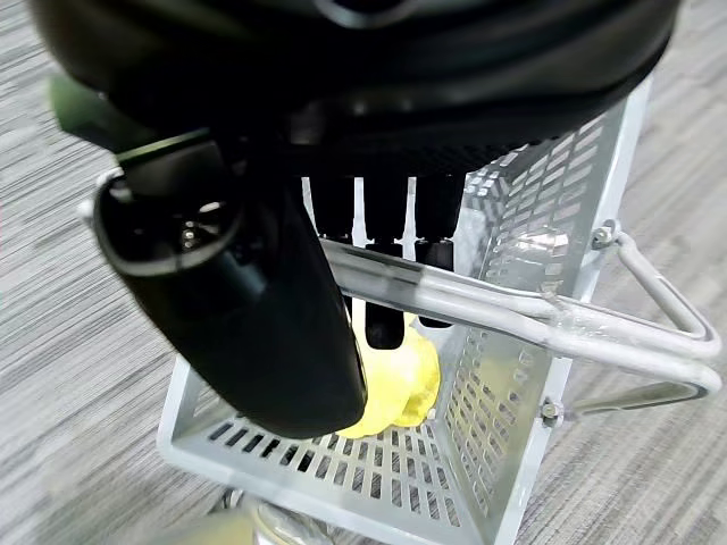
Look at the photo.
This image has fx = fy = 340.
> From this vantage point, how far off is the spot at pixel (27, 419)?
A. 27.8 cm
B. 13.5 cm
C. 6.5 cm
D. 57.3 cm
D
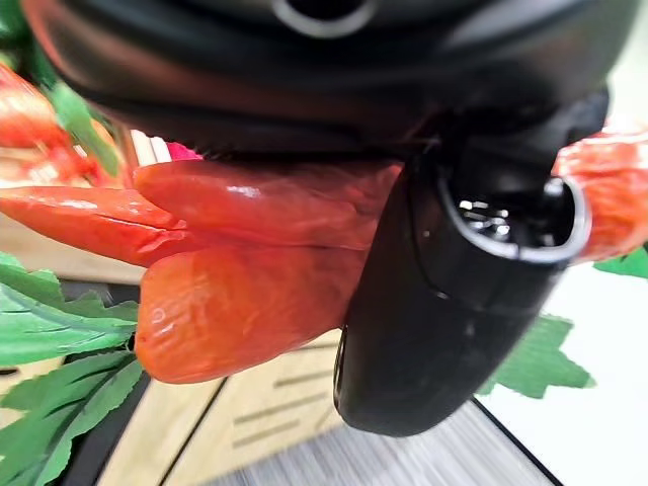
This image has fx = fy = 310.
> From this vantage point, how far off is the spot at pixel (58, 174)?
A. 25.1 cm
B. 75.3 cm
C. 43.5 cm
A
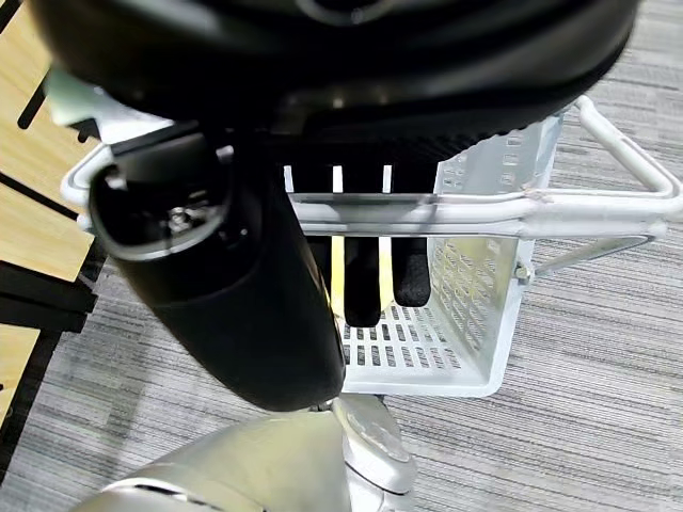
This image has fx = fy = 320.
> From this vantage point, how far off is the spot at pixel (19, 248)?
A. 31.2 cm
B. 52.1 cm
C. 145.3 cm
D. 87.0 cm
B
